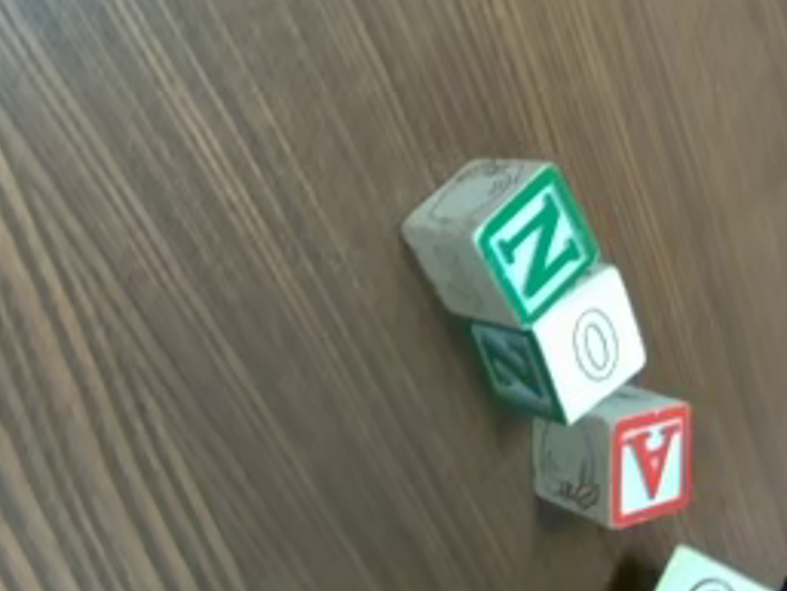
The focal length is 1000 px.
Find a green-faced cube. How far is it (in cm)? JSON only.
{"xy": [497, 234], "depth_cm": 22.8}
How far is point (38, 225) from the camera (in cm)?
20.7
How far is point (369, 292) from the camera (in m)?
0.249
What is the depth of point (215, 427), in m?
0.232
